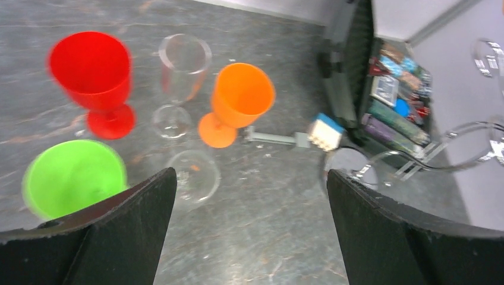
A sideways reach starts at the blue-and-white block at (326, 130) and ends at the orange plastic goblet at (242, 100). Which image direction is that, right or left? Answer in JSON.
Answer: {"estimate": "left"}
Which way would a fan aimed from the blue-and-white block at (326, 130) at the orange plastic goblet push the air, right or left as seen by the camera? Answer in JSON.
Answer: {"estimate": "left"}
